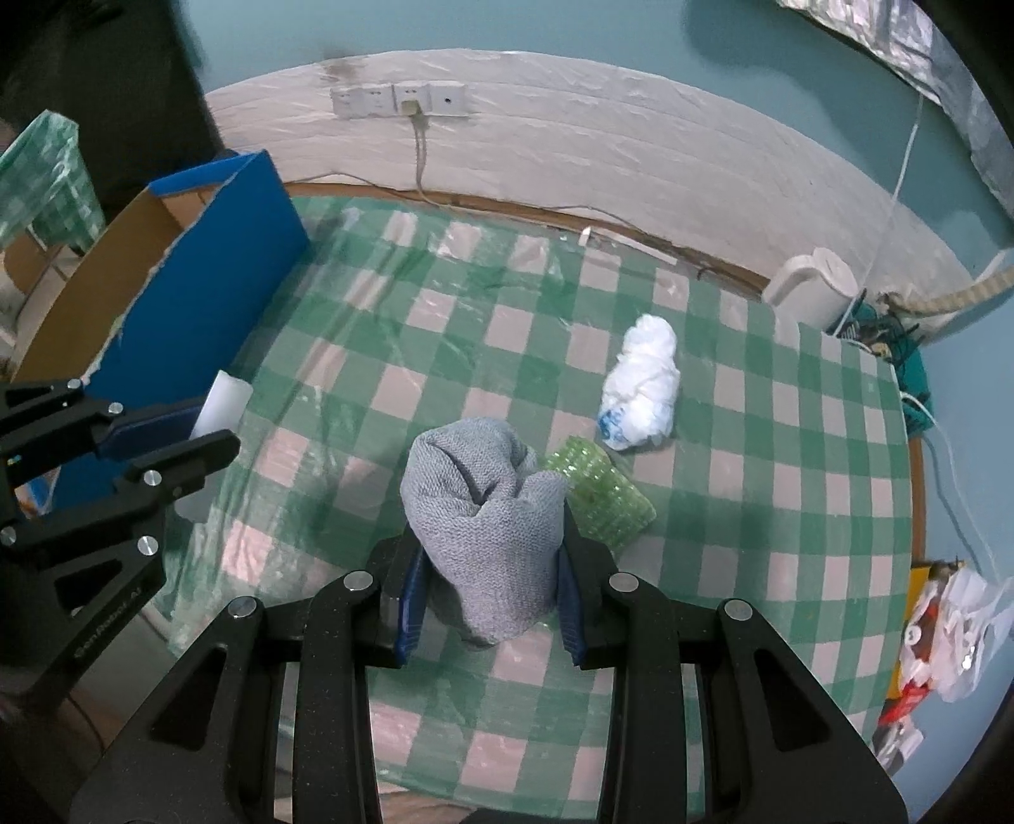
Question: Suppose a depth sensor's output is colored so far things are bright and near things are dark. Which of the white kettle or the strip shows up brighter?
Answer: the white kettle

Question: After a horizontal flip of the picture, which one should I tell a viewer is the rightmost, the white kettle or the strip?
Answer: the strip

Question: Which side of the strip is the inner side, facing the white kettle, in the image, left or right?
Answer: right

